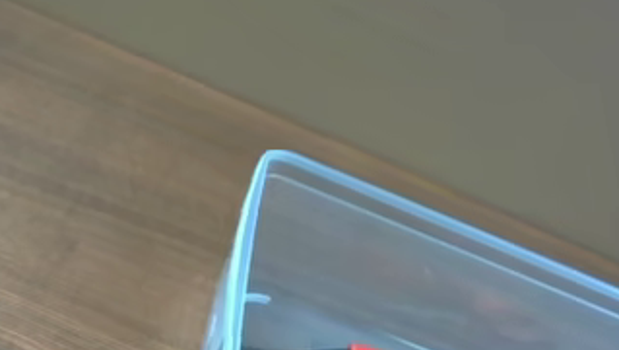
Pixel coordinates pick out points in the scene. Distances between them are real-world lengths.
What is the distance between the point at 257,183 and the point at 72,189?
15.4 cm

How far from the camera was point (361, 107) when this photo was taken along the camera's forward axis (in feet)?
2.123

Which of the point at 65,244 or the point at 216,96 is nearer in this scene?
the point at 65,244

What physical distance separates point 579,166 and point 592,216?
0.063 m

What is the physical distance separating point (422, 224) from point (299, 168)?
8.5 cm

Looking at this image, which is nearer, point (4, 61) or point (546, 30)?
point (4, 61)

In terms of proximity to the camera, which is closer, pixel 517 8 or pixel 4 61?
pixel 4 61

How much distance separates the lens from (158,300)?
1.229 ft

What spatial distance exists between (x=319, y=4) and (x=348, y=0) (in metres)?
0.026

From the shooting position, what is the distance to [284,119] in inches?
25.38

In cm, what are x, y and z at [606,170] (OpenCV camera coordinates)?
(28.6, -0.4, 66.9)

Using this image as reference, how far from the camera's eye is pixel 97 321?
33.9 centimetres

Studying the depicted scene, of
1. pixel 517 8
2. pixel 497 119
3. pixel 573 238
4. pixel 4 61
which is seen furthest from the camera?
pixel 573 238

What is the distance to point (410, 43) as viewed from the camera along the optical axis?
61.2cm

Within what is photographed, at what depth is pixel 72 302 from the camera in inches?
13.46

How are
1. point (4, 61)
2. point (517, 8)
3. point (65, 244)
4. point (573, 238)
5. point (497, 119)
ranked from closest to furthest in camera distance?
point (65, 244)
point (4, 61)
point (517, 8)
point (497, 119)
point (573, 238)

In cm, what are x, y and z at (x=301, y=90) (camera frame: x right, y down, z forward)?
(-1.0, -8.4, 64.0)

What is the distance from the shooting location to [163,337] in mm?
354

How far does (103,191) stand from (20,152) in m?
0.066

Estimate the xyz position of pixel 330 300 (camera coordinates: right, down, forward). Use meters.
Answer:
(0.013, 0.085, 0.436)

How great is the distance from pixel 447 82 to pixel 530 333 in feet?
0.885

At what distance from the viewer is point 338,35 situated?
61.1cm

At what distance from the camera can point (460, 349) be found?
1.502 ft
